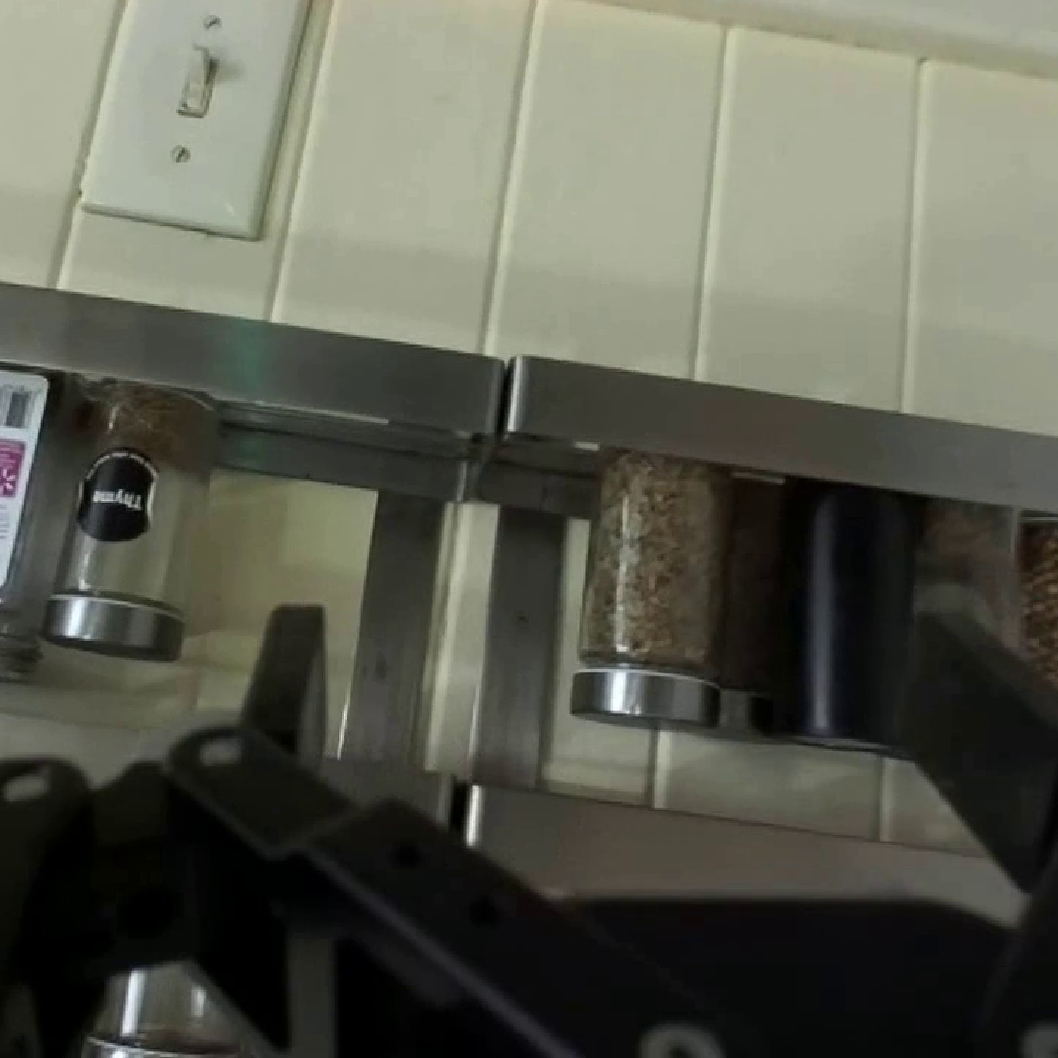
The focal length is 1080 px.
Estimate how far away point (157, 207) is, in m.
0.421
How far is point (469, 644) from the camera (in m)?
0.391
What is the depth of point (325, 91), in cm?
44.0
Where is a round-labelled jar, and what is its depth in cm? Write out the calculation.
Location: (121, 592)
Opposite edges: (75, 510), (198, 532)
Size in the image = sqrt((198 - 75)^2 + (532 - 510)^2) = 125 px
Actual size ≈ 3.9 cm
Depth = focal length * actual size / size in the image = 1080 * 3.9 / 125 = 33.7 cm
